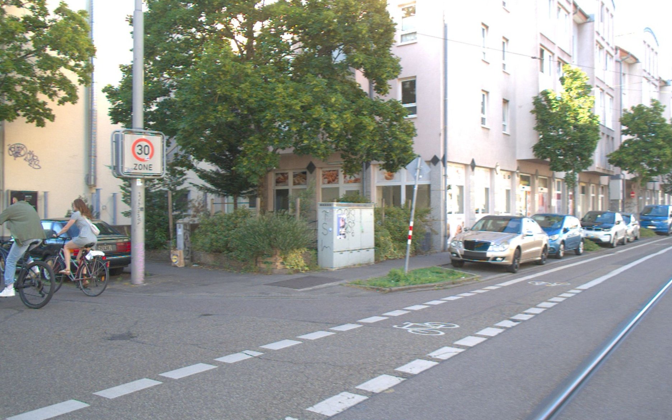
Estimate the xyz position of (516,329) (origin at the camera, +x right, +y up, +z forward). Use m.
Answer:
(2.33, -1.47, 7.49)

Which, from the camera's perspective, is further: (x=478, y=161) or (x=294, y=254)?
(x=478, y=161)

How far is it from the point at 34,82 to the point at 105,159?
4573 mm

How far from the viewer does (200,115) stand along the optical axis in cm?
1375

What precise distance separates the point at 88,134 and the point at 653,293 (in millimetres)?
25064

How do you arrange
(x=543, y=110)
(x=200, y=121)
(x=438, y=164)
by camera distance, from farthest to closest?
1. (x=543, y=110)
2. (x=438, y=164)
3. (x=200, y=121)

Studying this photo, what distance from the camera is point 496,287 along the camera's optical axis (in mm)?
12072

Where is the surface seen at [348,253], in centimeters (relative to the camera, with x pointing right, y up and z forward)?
(33, -110, 1516)

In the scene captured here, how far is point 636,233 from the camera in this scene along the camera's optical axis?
1264 inches

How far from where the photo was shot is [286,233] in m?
13.8

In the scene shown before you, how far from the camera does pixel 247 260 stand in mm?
14572

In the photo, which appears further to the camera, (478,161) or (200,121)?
(478,161)

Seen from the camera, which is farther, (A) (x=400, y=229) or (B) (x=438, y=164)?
(B) (x=438, y=164)

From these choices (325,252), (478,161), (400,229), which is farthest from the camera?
(478,161)

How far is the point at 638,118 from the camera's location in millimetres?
36860

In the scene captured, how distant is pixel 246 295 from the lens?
11026mm

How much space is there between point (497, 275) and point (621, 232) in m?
16.8

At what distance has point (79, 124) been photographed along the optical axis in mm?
27828

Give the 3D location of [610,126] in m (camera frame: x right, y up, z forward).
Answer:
(19.02, 5.51, 40.11)

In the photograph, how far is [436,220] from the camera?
2113 cm

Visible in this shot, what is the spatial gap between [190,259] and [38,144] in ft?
48.1

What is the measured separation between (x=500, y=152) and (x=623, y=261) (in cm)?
922

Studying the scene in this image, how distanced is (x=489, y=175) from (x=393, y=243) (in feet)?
30.4
